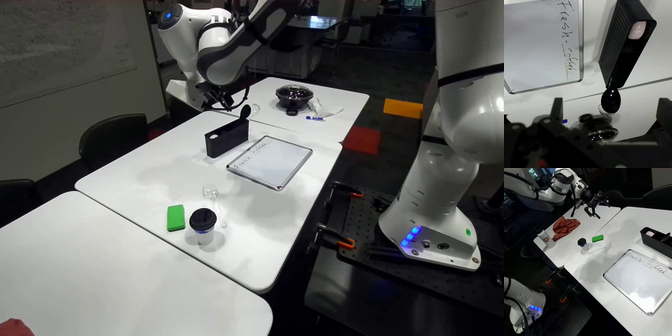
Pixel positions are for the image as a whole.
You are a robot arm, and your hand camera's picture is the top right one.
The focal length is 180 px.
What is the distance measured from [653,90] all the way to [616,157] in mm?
875

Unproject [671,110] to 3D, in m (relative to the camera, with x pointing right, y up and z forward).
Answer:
(0.065, -0.021, 0.141)

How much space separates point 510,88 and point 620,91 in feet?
1.56

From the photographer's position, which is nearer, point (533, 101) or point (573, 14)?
point (573, 14)

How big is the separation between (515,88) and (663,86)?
67.7 centimetres

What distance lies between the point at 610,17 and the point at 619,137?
115.2 cm

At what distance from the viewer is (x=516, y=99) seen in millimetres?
671

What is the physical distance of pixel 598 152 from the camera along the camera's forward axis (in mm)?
81

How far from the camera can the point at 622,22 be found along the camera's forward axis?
1.349 ft

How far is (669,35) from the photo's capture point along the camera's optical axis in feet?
1.95

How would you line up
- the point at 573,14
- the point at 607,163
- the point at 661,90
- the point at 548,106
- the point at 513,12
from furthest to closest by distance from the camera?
the point at 661,90 → the point at 548,106 → the point at 573,14 → the point at 513,12 → the point at 607,163

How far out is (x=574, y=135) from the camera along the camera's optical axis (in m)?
0.09

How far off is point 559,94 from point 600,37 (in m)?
0.31

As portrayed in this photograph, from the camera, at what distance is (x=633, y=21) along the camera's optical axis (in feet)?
1.21

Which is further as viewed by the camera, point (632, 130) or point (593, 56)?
point (632, 130)

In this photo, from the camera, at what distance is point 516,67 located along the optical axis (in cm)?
53.1

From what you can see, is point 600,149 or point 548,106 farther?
point 548,106

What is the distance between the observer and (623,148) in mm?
94

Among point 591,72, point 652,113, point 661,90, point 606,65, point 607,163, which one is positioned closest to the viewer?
point 607,163

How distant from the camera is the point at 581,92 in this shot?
0.74 metres

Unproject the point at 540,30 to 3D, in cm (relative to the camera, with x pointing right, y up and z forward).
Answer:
(-12.2, 14.0, 44.8)

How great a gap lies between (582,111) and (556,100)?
751mm

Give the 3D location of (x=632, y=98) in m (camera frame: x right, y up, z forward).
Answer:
(0.226, -0.072, 0.904)
